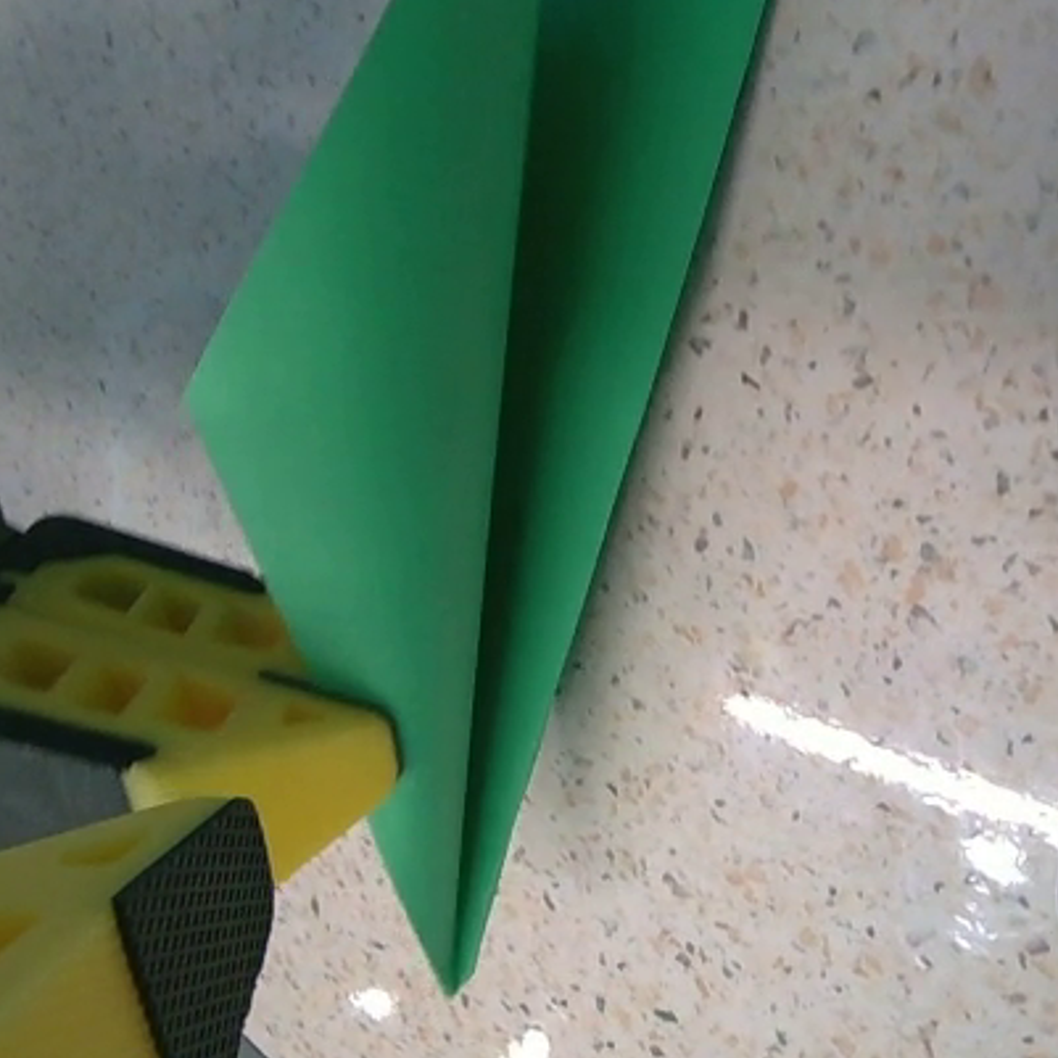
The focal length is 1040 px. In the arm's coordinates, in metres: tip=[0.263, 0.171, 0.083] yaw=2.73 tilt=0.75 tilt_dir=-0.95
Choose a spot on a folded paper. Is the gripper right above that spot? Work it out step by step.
Folded paper: at (468, 378)
Where the gripper would land: (989, 660)
Offset right in the picture ≈ -0.057 m
Offset up in the picture ≈ 0.043 m
Picture right, in the arm's axes = (cos(yaw), sin(yaw)) = (cos(2.73), sin(2.73)) = (-0.916, 0.400)
Picture up, in the arm's axes = (-sin(yaw), cos(yaw)) = (-0.400, -0.916)
Move = offset right × picture right + offset up × picture up = -0.057 × (-0.916, 0.400) + 0.043 × (-0.400, -0.916) = (0.035, -0.062) m
Goal = tip + move = (0.263, 0.171) + (0.035, -0.062) = (0.298, 0.109) m
Distance to move = √(0.035² + (-0.062)²) = 0.071 m
Lined up (within 0.02 m)? 0.071 ≥ 0.02, so no
